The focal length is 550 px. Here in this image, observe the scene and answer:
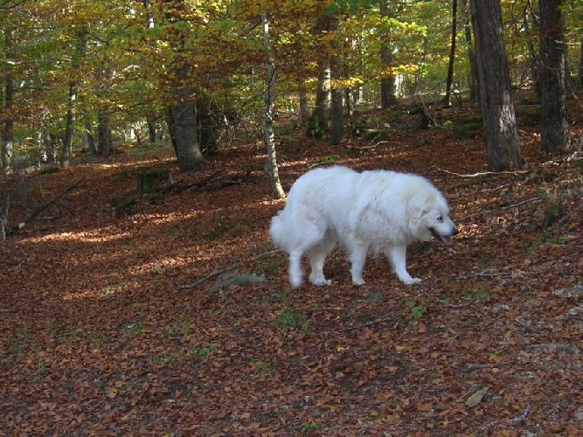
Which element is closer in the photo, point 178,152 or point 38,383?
point 38,383

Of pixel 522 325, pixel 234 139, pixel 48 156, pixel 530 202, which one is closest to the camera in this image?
pixel 522 325

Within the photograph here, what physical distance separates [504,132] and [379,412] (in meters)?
6.80

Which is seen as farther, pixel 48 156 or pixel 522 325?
pixel 48 156

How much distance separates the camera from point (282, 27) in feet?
39.9

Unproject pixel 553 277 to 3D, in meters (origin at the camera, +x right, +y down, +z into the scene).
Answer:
(2.86, 0.64, 6.04)

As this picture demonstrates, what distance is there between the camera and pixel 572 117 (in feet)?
48.2

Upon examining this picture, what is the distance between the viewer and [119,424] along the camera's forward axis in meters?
5.34

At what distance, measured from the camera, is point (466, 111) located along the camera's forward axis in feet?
65.0

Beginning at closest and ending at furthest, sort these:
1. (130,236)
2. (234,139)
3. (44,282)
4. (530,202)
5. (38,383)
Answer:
(38,383), (530,202), (44,282), (130,236), (234,139)

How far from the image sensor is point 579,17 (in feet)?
36.1

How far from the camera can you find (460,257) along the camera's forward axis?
755 centimetres

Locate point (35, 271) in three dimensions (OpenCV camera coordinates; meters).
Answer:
(-5.35, 1.10, 11.61)

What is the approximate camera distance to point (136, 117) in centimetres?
2858

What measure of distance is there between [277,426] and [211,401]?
3.26 ft

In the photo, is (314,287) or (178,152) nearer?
(314,287)

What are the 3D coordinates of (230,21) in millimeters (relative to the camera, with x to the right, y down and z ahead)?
(-1227, -3955, 11130)

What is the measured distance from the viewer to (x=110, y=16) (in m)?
16.1

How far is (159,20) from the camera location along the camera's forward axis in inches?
551

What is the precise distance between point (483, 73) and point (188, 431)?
306 inches

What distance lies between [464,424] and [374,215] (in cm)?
329

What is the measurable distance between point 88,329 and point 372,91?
133 feet

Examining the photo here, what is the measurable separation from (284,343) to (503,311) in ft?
7.64
